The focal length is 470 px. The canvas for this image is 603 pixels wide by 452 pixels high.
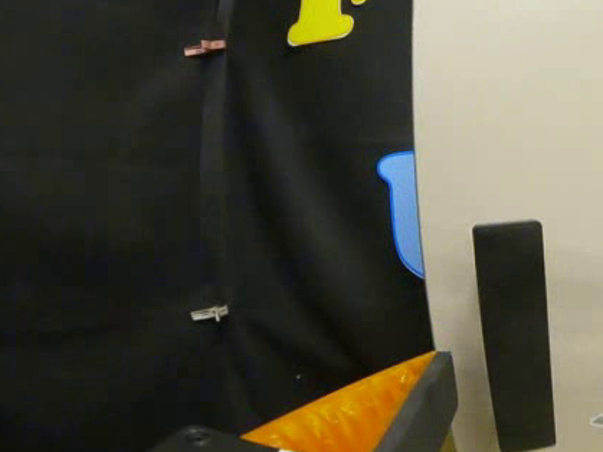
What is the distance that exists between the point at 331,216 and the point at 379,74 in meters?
0.330

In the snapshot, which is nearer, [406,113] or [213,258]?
[406,113]

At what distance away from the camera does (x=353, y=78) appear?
0.888 meters

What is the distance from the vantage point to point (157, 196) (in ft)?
3.272

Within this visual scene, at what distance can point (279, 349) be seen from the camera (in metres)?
1.083

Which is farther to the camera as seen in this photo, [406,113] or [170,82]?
[170,82]

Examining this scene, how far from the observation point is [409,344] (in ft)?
2.971

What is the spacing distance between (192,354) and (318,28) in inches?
33.04

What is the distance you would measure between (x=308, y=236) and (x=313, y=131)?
0.791ft

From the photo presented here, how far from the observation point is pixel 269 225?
41.14 inches

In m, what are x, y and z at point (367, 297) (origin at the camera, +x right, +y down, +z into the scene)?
(0.125, 0.160, 0.938)

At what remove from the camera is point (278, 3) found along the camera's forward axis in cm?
97.7

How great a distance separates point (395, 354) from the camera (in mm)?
931

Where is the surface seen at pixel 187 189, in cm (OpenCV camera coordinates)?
(-26.6, -7.9, 105.4)

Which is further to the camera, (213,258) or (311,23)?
(213,258)

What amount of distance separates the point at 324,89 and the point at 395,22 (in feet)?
0.684

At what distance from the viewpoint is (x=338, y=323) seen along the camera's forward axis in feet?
3.255

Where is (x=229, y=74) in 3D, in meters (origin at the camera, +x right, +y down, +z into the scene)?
(-0.195, -0.376, 1.058)

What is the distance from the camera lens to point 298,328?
3.462ft

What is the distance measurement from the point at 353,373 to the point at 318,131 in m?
0.586

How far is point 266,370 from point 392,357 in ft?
1.109
